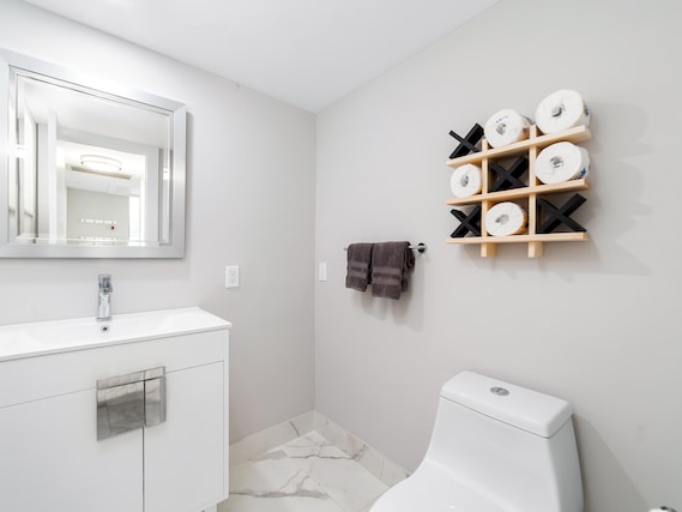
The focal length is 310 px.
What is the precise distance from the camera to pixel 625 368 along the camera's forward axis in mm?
976

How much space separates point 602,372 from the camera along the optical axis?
1.02 metres

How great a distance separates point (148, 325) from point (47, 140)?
901 millimetres

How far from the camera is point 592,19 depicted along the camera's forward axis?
3.40ft

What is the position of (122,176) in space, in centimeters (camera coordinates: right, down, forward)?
(-107, -39, 152)

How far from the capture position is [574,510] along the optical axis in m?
0.97

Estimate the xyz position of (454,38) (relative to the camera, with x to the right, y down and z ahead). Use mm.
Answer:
(514, -982, 1420)

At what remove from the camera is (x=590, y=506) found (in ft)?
3.40

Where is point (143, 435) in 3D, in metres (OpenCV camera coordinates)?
(-0.74, 0.67, 1.16)

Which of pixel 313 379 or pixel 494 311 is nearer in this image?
pixel 494 311

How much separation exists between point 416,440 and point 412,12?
197 cm

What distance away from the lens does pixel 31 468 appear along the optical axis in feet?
3.16

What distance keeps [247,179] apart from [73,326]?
3.64 ft

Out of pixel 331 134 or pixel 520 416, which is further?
pixel 331 134

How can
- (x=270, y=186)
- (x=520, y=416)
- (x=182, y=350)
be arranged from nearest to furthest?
(x=520, y=416) < (x=182, y=350) < (x=270, y=186)

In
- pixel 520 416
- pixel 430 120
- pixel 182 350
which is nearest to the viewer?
pixel 520 416

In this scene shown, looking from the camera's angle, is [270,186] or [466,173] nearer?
[466,173]

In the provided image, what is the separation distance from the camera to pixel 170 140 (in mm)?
1616

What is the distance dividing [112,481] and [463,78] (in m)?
2.09

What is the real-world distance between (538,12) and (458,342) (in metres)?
1.32

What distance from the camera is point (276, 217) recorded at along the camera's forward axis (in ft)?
6.62

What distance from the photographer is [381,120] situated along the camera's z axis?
5.77 feet

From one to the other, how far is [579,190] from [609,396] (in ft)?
2.19
